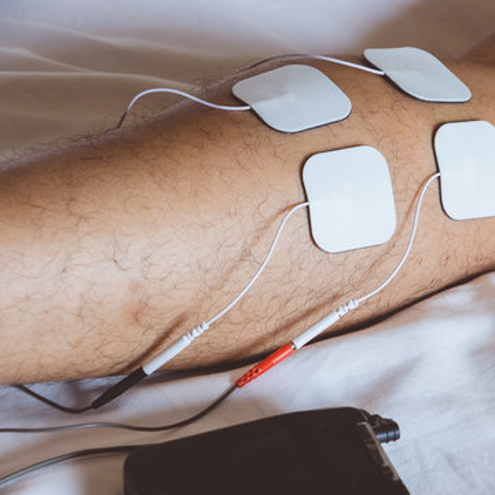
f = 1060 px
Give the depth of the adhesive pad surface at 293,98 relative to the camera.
Maybe 493 millimeters.
